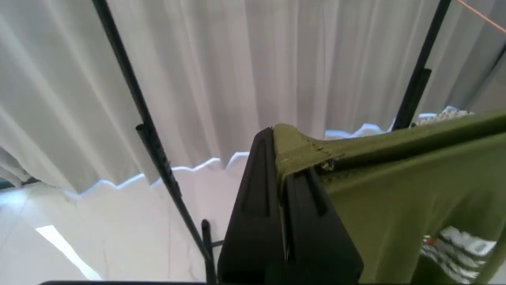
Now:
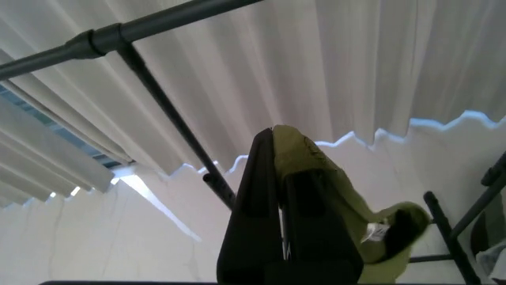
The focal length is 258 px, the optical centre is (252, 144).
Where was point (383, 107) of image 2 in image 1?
[304, 115]
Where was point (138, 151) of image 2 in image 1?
[42, 163]
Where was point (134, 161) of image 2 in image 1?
[30, 181]
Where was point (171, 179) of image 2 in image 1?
[81, 198]
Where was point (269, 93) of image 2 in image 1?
[203, 93]
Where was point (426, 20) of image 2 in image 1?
[331, 36]
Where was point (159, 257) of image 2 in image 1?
out of view
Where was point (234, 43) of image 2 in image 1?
[170, 36]
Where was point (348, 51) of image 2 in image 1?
[273, 58]
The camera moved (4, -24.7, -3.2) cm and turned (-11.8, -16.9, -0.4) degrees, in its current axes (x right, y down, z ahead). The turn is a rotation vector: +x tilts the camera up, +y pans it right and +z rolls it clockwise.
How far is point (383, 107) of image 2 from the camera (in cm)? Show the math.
Match in image 1: (304, 115)
Lens distortion: small
Without the rotation = (304, 115) rotated by (11.8, 16.9, 0.4) degrees = (397, 53)
Shift in y = 53 - 107 = -54 px
Pixels from centre = 53 - 144 = -91 px
Depth = (focal length × move down - pixels from centre × move ahead) / shift = (258 × (-24.7) - (-91) × (-3.2)) / (-54) = (-6372.6 - 291.2) / (-54) = -6663.8 / (-54) = 123.4 cm
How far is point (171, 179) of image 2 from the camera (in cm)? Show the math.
Match in image 1: (81, 198)
Lens distortion: small
Without the rotation = (81, 198) rotated by (11.8, 16.9, 0.4) degrees = (177, 140)
Shift in y = 140 - 179 = -39 px
Pixels from centre = 140 - 144 = -4 px
Depth = (focal length × move down - pixels from centre × move ahead) / shift = (258 × (-24.7) - (-4) × (-3.2)) / (-39) = (-6372.6 - 12.8) / (-39) = -6385.4 / (-39) = 163.7 cm
